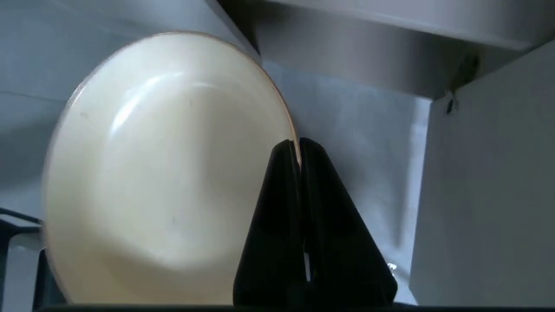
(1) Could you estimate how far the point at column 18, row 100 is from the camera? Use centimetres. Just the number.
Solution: 61.2
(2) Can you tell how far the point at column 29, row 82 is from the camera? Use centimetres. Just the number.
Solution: 62.1
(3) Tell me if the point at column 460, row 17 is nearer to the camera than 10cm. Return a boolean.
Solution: False
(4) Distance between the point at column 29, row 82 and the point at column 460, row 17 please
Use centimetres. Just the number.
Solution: 79.4
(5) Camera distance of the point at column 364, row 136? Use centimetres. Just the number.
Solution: 73.0
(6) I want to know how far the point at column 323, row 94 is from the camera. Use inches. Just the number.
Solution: 29.4
